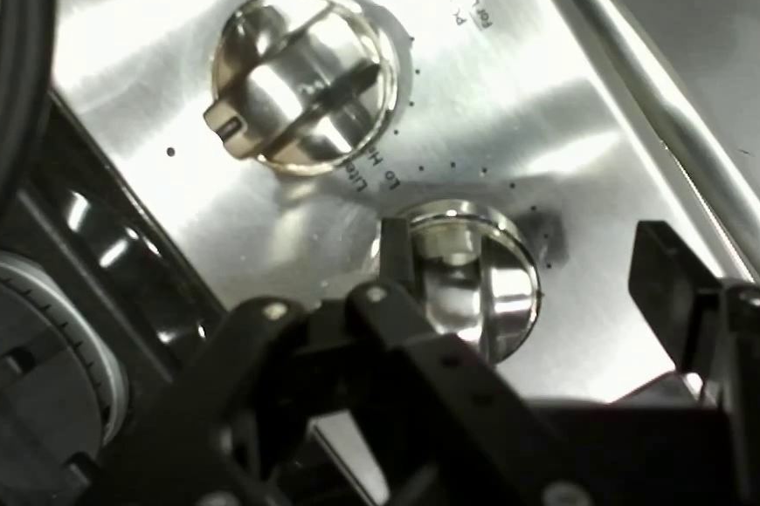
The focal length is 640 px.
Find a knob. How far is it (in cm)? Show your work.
Pixel: (297, 114)
Edge pixels: (214, 60), (395, 100)
Span in the image = √((395 - 214)² + (100 - 60)²) = 185 px
True span ≈ 5.2 cm
Distance = focal length · true span / span in the image = 640 · 5.2 / 185 = 18.0 cm
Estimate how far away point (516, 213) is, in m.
0.195
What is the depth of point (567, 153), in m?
0.189
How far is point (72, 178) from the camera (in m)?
0.208
